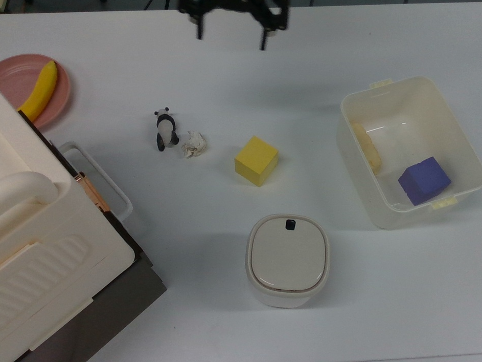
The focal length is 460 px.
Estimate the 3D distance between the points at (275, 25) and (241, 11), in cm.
5.1
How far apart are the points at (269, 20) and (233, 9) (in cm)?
5.2
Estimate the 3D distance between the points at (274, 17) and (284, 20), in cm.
2.3
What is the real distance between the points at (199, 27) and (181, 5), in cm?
4.1
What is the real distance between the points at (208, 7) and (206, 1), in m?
0.008
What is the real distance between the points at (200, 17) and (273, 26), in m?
0.101
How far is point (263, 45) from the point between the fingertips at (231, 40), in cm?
4.9
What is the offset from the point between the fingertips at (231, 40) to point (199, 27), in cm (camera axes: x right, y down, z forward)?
-4.4, -0.9, -2.6
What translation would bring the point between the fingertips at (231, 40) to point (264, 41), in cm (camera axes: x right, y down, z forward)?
4.8, 0.8, -1.9
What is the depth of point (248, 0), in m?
0.581
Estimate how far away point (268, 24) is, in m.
0.618
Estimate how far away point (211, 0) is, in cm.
59.0
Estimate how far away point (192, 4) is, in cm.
61.8
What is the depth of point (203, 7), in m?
0.602
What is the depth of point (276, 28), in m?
0.629
